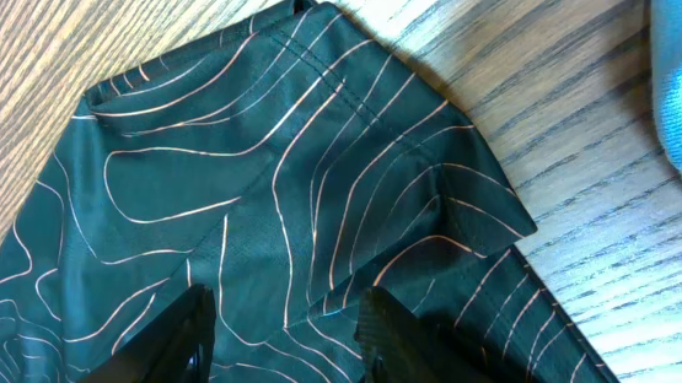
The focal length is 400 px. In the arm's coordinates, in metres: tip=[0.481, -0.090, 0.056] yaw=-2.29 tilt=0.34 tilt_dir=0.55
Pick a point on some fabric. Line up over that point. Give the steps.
Fabric: pixel (268, 172)
Spot straight below the gripper: (333, 210)
Gap right in the picture ≈ -0.025 m
Gap up in the picture ≈ 0.011 m
Picture right, in the arm's axes = (cos(yaw), sin(yaw)) = (cos(-2.29), sin(-2.29)) = (-0.659, -0.752)
Picture up, in the arm's axes = (-sin(yaw), cos(yaw)) = (0.752, -0.659)
Move = gap right × picture right + gap up × picture up = -0.025 × (-0.659, -0.752) + 0.011 × (0.752, -0.659) = (0.025, 0.012) m
Target = tip + move = (0.481, -0.090) + (0.025, 0.012) = (0.506, -0.078) m
Length of the move = √(0.025² + 0.012²) = 0.028 m
Already lined up (within 0.02 m)? 0.028 ≥ 0.02, so no
